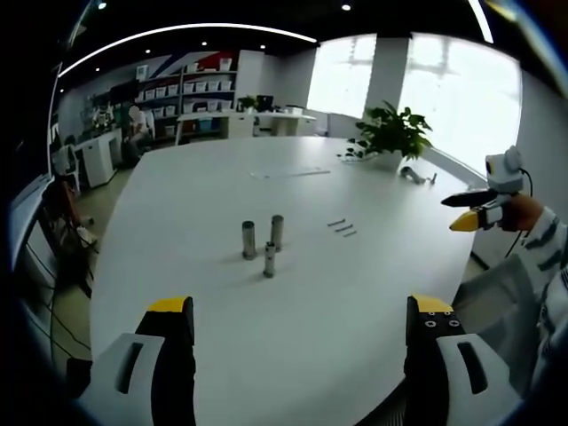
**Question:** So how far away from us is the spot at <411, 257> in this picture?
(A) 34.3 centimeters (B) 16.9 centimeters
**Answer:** (A)

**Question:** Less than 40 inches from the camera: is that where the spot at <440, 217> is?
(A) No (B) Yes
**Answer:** (B)

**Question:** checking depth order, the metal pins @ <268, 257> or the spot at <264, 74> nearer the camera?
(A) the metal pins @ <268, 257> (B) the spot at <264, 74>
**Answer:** (A)

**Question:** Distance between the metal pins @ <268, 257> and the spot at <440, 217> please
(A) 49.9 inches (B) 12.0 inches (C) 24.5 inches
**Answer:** (C)

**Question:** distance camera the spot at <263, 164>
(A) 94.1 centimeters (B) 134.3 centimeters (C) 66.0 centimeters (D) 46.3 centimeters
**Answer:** (C)

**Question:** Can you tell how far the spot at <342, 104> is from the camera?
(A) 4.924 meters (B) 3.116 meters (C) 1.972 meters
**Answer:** (B)

